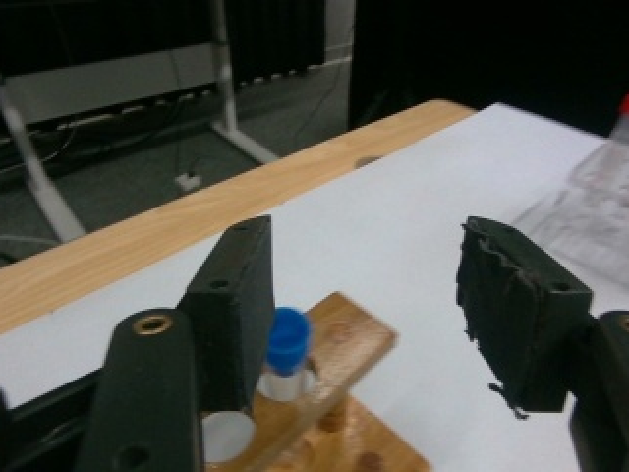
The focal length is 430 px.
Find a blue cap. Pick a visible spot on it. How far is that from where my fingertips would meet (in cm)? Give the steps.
Where the fingertips would meet: pixel (367, 261), depth ≈ 11.2 cm
Blue cap: pixel (289, 343), depth ≈ 12.7 cm
Ahead = object depth − fingertip depth = 12.7 − 11.2 = 1.5 cm
Right of the fingertips ≈ -2.2 cm
Down from the fingertips ≈ 2.5 cm
Total distance = √(ahead² + right² + down²) = √(1.5² + (-2.2)² + 2.5²) = 3.7 cm
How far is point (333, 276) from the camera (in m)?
0.323
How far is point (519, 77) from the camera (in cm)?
107.1
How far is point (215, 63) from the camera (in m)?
1.624
